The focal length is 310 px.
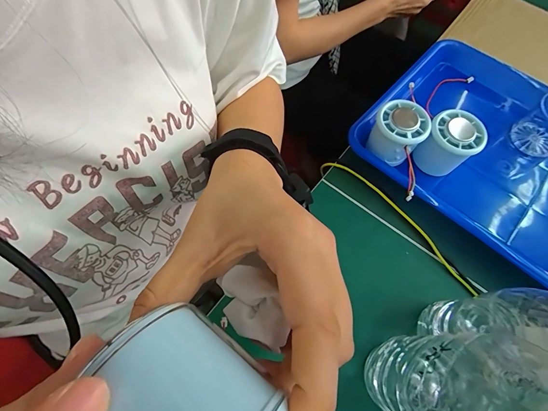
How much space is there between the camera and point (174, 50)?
0.640 feet

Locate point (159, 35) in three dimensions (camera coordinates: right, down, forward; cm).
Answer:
(-6.8, -10.1, 18.3)

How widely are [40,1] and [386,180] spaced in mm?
318

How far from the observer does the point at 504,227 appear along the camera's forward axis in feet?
1.110

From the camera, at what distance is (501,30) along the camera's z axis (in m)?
0.547

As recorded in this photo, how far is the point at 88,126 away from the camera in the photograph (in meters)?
0.174

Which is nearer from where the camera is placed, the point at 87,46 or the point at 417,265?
the point at 87,46

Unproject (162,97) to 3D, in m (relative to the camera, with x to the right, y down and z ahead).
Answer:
(-0.074, -0.071, 0.203)

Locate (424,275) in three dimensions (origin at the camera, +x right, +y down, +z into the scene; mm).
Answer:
(158, 73, 322)

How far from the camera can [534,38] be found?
0.510 meters

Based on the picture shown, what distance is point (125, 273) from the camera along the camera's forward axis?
0.255 meters

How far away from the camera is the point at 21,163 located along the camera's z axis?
0.525ft

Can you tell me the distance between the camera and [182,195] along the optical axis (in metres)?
0.261

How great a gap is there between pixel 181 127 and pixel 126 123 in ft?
0.126

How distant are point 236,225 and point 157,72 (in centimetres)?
12.1

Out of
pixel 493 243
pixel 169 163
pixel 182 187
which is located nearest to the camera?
pixel 169 163

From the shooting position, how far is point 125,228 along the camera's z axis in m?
0.254

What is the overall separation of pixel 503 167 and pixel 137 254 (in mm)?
415

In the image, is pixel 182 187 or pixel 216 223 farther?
pixel 182 187

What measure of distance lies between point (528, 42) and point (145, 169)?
660mm

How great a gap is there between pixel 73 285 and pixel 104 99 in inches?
5.30

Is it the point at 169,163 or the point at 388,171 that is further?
the point at 388,171

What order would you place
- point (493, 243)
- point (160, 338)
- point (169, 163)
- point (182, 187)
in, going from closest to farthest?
point (160, 338), point (169, 163), point (182, 187), point (493, 243)
